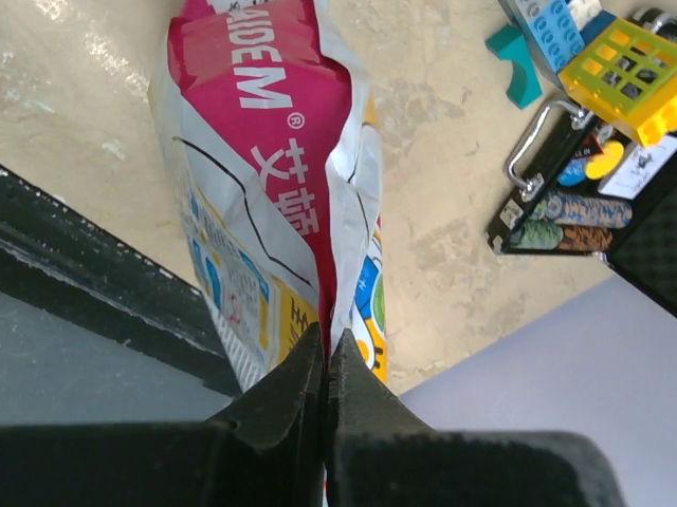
camera-nearest of the spot at column 273, row 275 and the spot at column 341, row 339 ... The spot at column 341, row 339.
range to the spot at column 619, row 39 ... 14.3 inches.
the spot at column 606, row 329 → the spot at column 74, row 97 length ... 33.5 inches.
